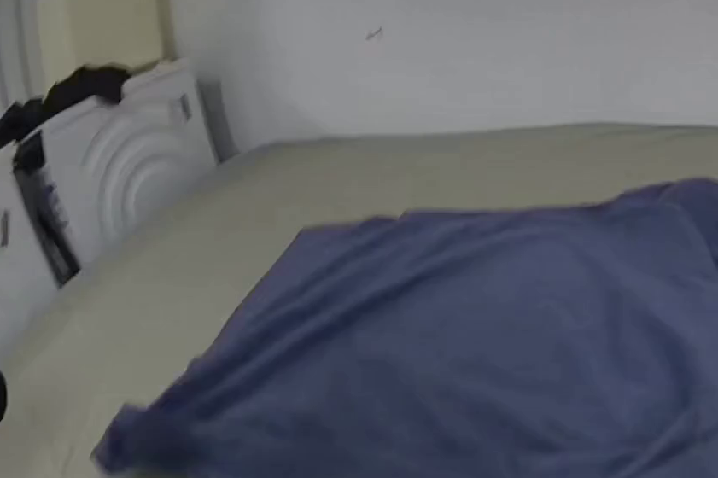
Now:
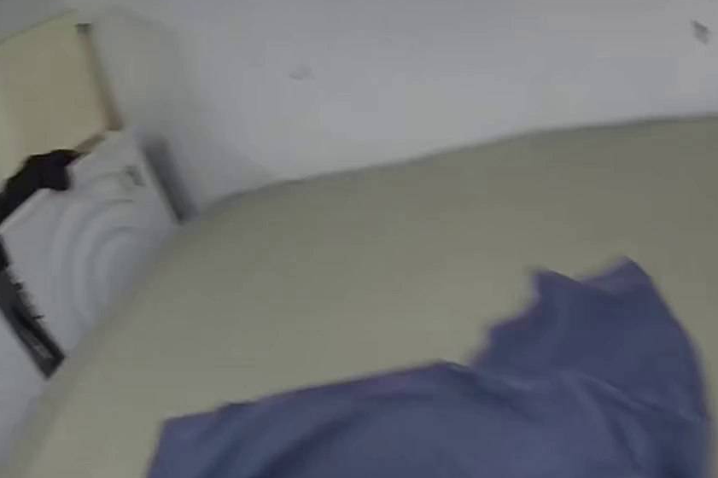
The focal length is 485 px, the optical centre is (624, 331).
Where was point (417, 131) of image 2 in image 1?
[480, 108]
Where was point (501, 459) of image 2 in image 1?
[592, 382]
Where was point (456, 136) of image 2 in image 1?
[517, 118]
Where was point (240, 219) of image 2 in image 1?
[289, 164]
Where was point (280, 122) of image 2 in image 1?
[342, 79]
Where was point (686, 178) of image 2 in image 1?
out of view
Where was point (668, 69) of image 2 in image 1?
out of view
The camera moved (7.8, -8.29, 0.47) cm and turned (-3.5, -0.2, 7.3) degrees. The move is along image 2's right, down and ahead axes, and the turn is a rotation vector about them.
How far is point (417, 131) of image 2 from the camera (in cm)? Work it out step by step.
Match in image 1: (480, 108)
Lens distortion: too large to triangulate
Depth ≈ 106.1 cm
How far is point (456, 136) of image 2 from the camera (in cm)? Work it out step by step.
Match in image 1: (517, 118)
Lens distortion: too large to triangulate
Depth ≈ 107.5 cm
